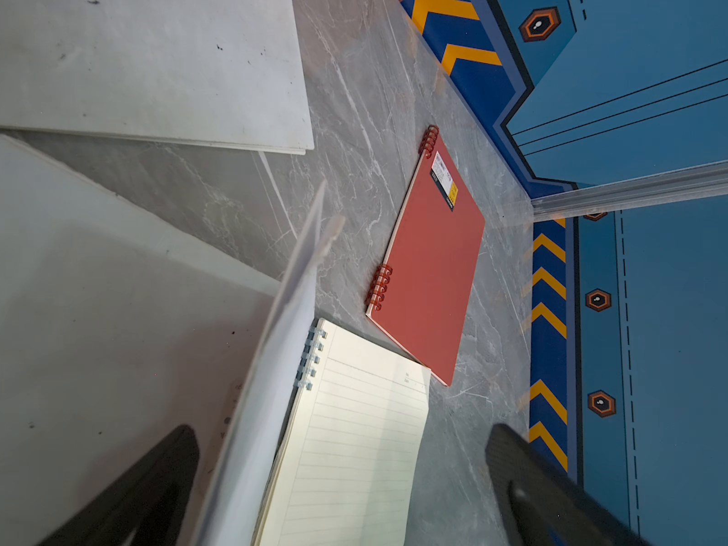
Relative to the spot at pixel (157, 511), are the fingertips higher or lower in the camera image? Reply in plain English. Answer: In the camera image, the fingertips appear higher than the spot at pixel (157, 511).
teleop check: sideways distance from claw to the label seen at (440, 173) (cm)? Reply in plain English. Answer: The left/right gap between the gripper fingers and the label seen at (440, 173) measures 12.7cm right.
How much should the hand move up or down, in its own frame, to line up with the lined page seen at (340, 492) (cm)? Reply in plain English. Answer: The gripper's vertical error to the lined page seen at (340, 492), expressed in its own frame, is 18.6cm down.
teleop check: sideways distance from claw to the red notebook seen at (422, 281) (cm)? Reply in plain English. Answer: The left/right gap between the gripper fingers and the red notebook seen at (422, 281) measures 9.3cm right.
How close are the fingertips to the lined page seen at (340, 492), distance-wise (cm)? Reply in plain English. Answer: From the fingertips, the distance to the lined page seen at (340, 492) comes to 20.6cm.
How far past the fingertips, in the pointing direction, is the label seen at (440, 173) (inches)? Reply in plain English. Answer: Only counting the approach direction, the label seen at (440, 173) is forward of the fingertip plane by 13.7in.
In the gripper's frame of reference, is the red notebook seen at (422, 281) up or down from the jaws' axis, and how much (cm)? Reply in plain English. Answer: The gripper's vertical error to the red notebook seen at (422, 281), expressed in its own frame, is 8.8cm down.
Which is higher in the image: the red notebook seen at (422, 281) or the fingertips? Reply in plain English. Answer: The red notebook seen at (422, 281) is higher in the image.
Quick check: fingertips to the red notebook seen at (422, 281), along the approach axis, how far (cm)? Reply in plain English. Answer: Projected onto the approach axis, the distance from the fingertips to the red notebook seen at (422, 281) comes to 25.5cm.
